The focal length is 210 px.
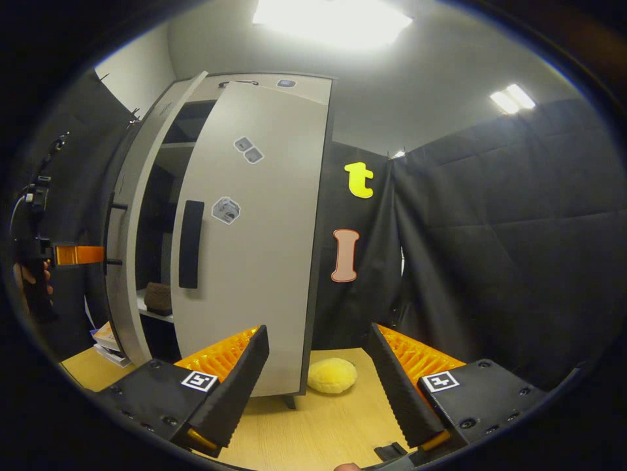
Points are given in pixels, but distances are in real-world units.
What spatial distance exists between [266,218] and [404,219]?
3.209 ft

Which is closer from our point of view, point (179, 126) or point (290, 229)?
point (290, 229)

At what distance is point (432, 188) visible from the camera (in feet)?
2.988

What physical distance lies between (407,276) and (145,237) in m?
1.174

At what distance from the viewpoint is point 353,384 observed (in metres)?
0.592

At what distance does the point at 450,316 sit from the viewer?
26.95 inches

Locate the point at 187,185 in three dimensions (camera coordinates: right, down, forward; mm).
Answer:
(-174, -79, 245)

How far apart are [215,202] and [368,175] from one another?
110.3cm

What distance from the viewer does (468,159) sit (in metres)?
0.697

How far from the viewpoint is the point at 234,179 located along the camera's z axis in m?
0.282

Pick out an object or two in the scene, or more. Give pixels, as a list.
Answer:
- shoe cabinet (162,118)
- wooden floor (319,426)
- pale shelf (145,312)

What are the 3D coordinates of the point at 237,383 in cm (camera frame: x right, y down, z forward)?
(-3.8, 8.1, 7.2)

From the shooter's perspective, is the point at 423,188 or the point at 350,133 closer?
the point at 423,188

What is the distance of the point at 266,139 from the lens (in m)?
0.309

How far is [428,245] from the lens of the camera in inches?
35.57

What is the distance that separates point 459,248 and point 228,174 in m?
0.880

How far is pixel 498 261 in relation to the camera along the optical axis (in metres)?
0.535

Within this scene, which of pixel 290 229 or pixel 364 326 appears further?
pixel 364 326
